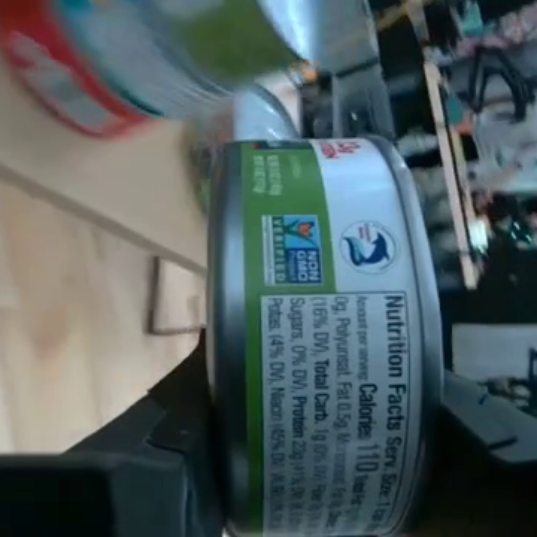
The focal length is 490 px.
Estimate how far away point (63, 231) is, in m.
0.366
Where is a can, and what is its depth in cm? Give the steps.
Location: (324, 330)
Edges: (208, 340), (439, 335)
Size in pixels = sqrt((439 - 208)^2 + (340 - 335)^2) = 231 px
True size: about 3.5 cm
Depth = focal length * true size / size in pixels = 490 * 3.5 / 231 = 7.4 cm
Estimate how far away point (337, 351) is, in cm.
7.1
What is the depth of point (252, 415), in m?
0.072
